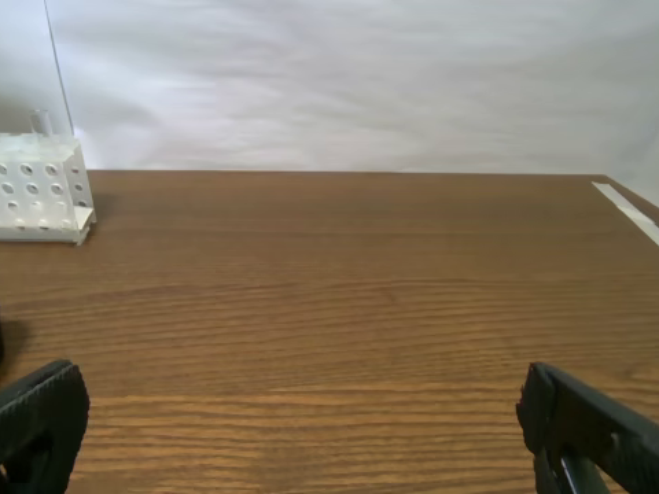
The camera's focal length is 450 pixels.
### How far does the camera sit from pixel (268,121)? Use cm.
approx. 58.9cm

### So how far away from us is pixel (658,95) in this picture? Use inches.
approx. 25.8in

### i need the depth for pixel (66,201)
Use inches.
approx. 16.0in

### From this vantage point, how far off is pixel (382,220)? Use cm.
approx. 53.1cm

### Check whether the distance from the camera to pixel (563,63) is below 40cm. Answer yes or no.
no

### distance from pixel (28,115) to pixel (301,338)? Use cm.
approx. 46.1cm

